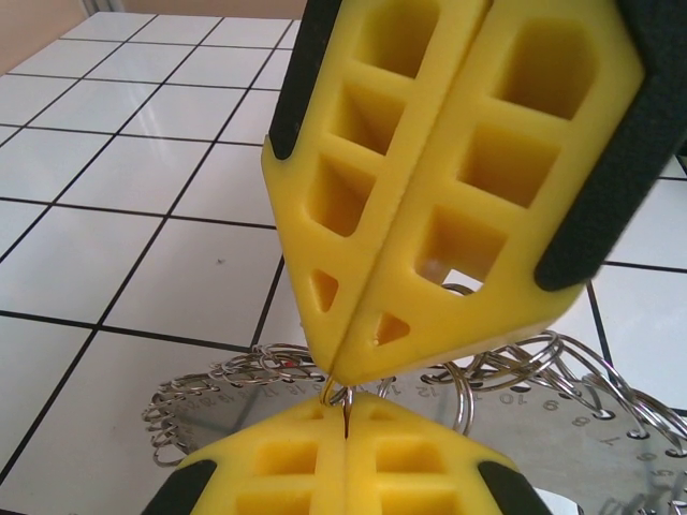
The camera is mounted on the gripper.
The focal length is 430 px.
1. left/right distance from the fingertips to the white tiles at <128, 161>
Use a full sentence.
The lateral shift required before the jaws line up with the white tiles at <128, 161> is 191 millimeters left.
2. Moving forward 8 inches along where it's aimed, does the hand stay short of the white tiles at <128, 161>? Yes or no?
Yes.
